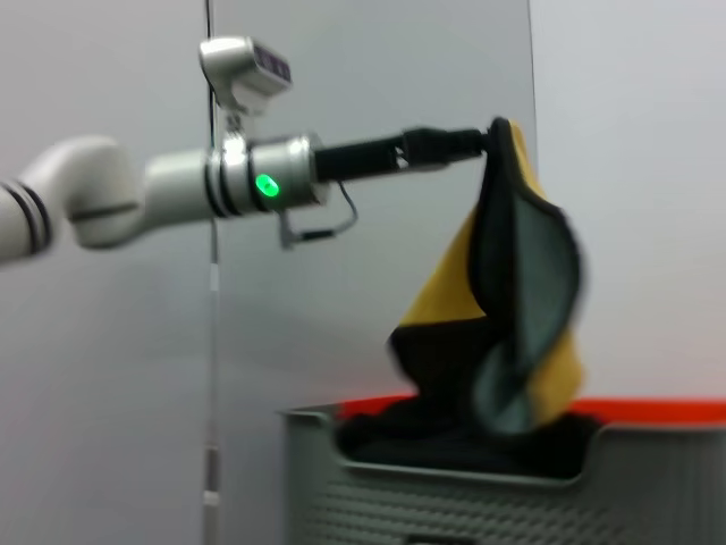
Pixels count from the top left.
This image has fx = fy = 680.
Input: If you stretched a string from the box located at <454, 500> straight to the point at <336, 164>, how long would it be?
Output: 0.273 m
Input: Need depth of the black cloth located at <454, 444> from the camera.
Output: 0.556 m
Input: Camera distance of the box located at <454, 500>?
Output: 0.529 m
Input: If you measured from the camera, how much farther would the point at <202, 107> be than the point at <402, 424>?
Output: 0.142 m
Input: I'm trying to tell which is farther from the camera, the point at <336, 164> or the point at <85, 64>.
Output: The point at <85, 64>
Input: Judge whether the point at <146, 349> lies more than 0.5 m away from the camera. True or false?
Output: True
